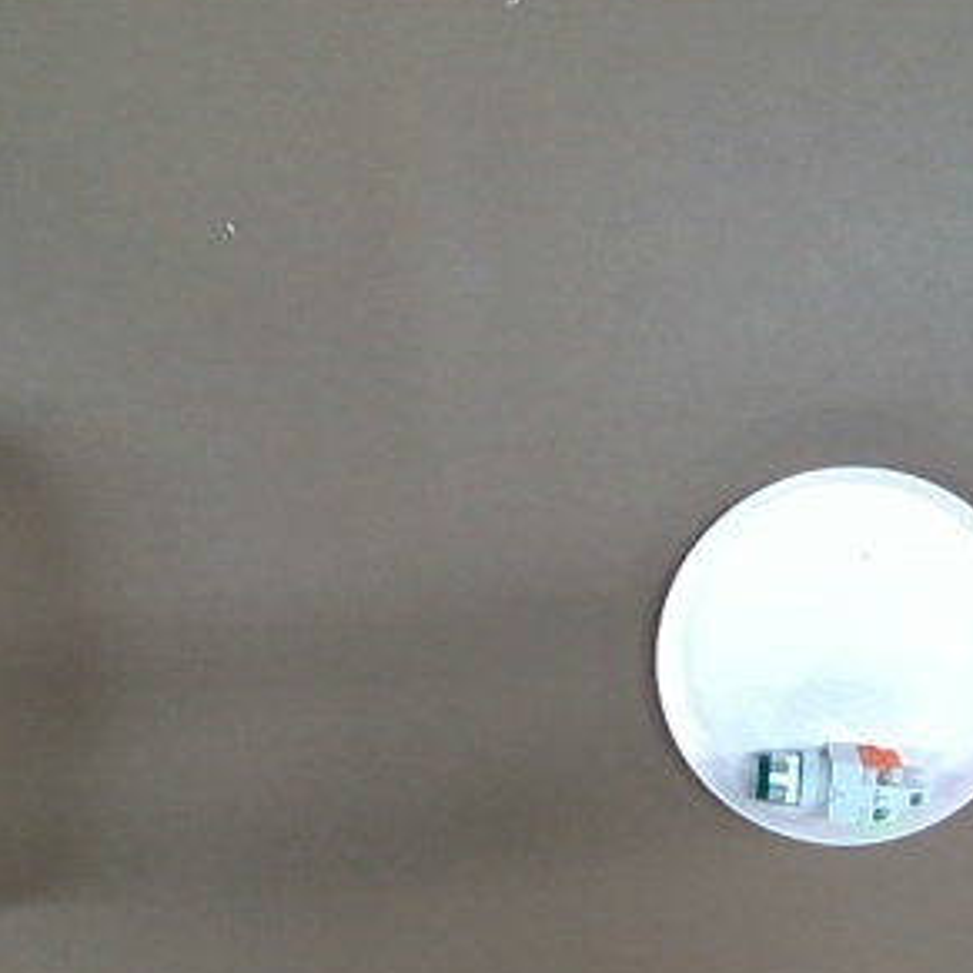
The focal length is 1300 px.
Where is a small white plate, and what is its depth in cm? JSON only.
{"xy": [850, 603], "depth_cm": 63.1}
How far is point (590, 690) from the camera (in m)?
0.645
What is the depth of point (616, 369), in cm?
61.6
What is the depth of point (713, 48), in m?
0.589
